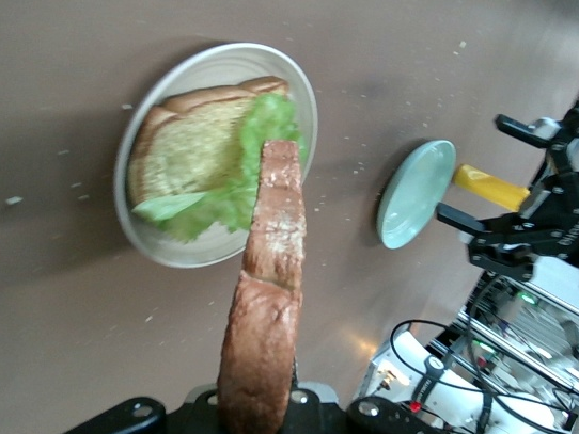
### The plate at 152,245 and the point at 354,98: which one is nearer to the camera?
Between the plate at 152,245 and the point at 354,98, the one more in the foreground is the plate at 152,245.

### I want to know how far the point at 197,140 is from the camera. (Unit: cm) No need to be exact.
The distance from the camera to the point at 197,140 is 30 centimeters.

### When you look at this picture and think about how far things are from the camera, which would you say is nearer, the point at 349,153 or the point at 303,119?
Of the point at 349,153 and the point at 303,119, the one in front from the camera's view is the point at 303,119.

